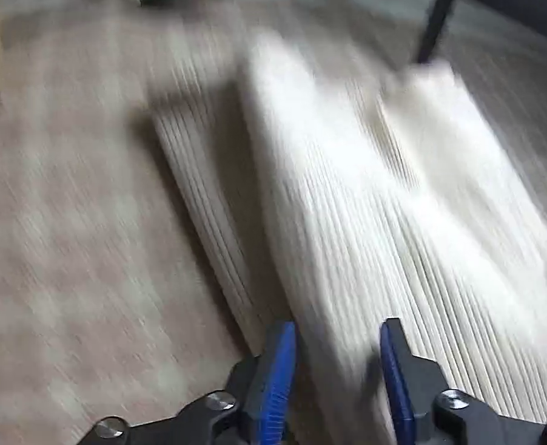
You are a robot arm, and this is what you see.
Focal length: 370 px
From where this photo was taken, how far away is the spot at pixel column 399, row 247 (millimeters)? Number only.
145

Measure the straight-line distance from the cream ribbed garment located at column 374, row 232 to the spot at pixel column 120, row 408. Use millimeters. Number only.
152

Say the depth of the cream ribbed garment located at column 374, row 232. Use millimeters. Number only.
146

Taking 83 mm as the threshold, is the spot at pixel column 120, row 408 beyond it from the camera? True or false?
True

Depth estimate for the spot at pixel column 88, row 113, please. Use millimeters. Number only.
225

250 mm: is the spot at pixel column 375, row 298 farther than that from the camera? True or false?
False

